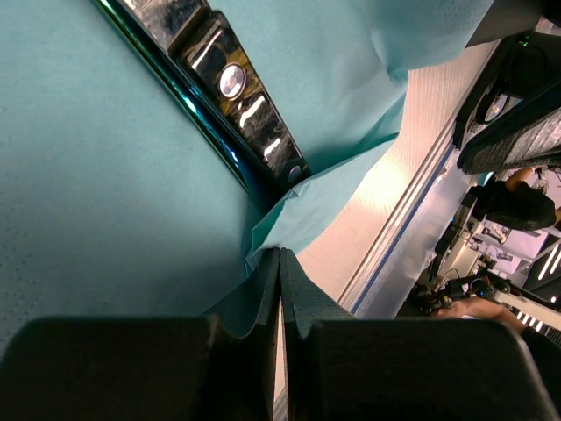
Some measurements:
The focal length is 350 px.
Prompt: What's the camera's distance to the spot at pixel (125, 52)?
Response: From the viewpoint of this photo, the spot at pixel (125, 52) is 0.064 m away.

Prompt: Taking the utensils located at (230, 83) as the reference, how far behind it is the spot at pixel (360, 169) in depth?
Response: The range offset of the spot at pixel (360, 169) beyond the utensils located at (230, 83) is 0.094 m.

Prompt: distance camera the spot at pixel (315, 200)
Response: From where the picture was taken, the spot at pixel (315, 200) is about 0.141 m away.

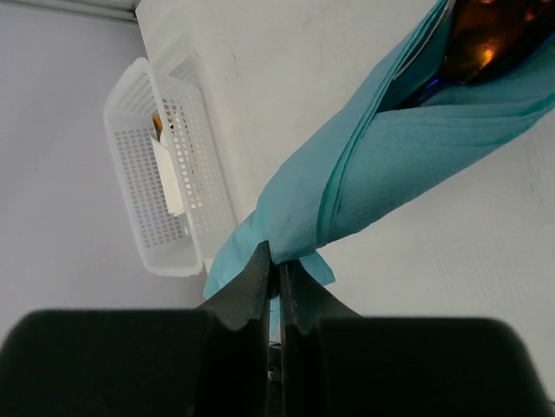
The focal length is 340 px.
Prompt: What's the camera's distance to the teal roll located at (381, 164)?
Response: From the viewpoint of this photo, the teal roll located at (381, 164) is 0.113 m away.

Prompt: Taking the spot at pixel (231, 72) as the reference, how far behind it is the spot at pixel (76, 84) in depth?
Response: The range offset of the spot at pixel (76, 84) beyond the spot at pixel (231, 72) is 0.137 m.

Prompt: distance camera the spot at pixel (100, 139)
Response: From where the picture was taken, the spot at pixel (100, 139) is about 0.688 m away.

